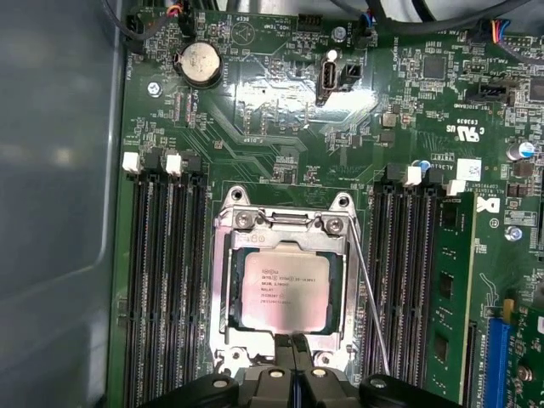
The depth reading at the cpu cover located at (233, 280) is 17 centimetres.
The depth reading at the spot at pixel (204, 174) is 18 centimetres.
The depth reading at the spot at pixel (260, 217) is 17 centimetres.
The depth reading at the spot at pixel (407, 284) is 17 centimetres.
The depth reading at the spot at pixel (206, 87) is 18 centimetres.
